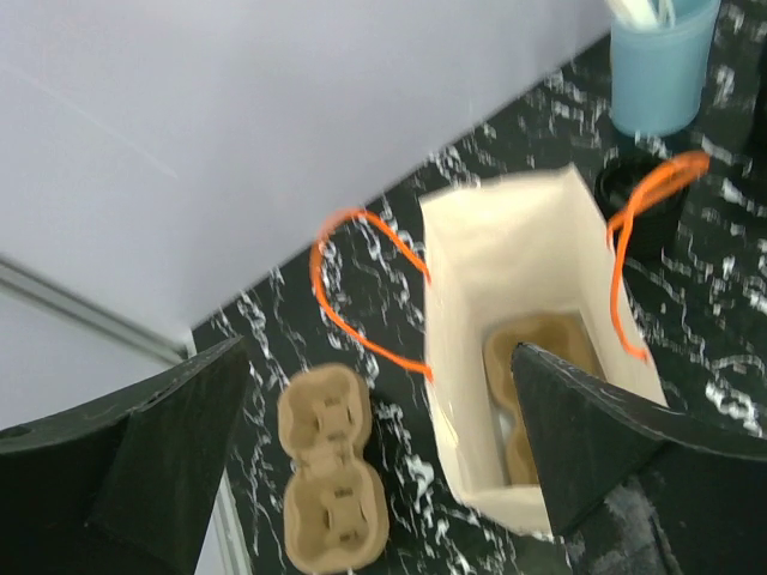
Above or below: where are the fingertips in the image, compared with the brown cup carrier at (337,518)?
above
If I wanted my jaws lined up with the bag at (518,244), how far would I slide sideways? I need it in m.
0.112 to the right
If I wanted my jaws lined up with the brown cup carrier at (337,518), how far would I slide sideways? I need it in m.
0.051 to the left
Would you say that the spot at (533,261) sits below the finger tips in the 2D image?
no
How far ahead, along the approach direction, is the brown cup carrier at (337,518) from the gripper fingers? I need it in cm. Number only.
6.0
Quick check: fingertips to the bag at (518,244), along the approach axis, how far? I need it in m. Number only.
0.202
